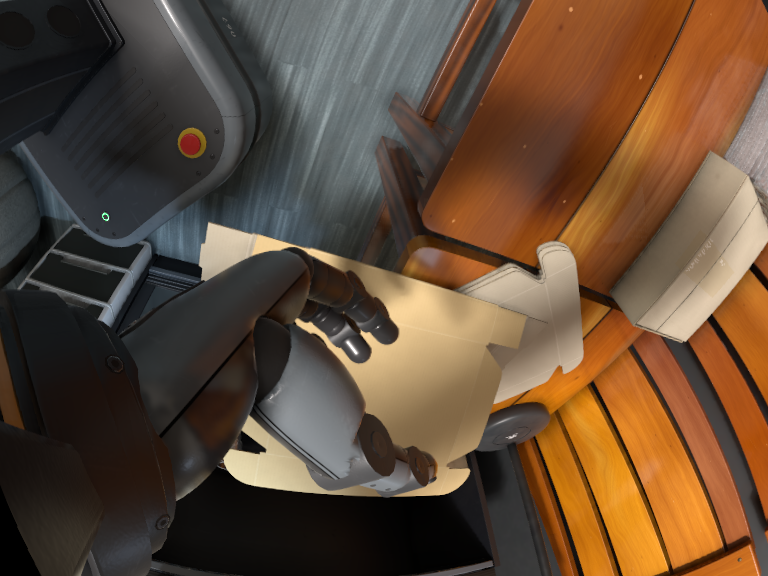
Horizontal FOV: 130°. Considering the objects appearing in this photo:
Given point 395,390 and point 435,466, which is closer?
point 435,466

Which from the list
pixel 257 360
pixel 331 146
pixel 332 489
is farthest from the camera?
pixel 331 146

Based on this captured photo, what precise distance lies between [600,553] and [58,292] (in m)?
1.294

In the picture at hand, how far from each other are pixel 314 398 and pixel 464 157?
0.788 ft

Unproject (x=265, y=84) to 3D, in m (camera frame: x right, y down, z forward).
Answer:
(-0.217, -0.373, 0.516)

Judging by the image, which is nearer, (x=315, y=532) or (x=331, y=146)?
(x=331, y=146)

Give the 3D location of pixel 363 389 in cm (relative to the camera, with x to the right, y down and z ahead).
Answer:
(-2.0, 10.0, 32.3)

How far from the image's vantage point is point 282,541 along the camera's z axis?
0.703 metres

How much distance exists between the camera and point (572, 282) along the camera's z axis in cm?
36.5

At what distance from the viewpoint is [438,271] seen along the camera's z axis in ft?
1.120

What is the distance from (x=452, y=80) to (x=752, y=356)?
632 millimetres

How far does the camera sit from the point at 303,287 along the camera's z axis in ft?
0.379

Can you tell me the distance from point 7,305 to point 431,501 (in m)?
0.991

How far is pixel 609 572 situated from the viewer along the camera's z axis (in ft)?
1.272

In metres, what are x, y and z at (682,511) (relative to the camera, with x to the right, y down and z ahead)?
(0.503, 0.377, 0.318)

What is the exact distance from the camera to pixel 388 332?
195 millimetres

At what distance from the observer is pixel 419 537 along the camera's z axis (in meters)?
0.794

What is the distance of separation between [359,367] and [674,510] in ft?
1.973

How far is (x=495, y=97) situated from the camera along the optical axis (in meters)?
0.227

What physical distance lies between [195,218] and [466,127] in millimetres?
740

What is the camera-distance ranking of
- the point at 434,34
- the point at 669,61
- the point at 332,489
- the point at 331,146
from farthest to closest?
the point at 331,146 > the point at 434,34 > the point at 669,61 > the point at 332,489

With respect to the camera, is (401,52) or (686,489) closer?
(686,489)

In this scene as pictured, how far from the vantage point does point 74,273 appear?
1.891 ft
